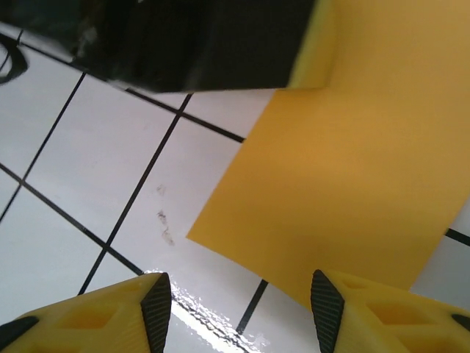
**Question:** how far till the fingertips are even with the orange paper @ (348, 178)
Give it in centimeters. Answer in a sentence.
**Answer:** Along the tool axis, the orange paper sits beyond the tool tip by 5.6 cm.

**Question:** sideways offset the orange paper vs gripper
Give it in centimeters. Answer in a sentence.
**Answer:** The left/right displacement of the orange paper relative to the tool tip is 5.2 cm right.

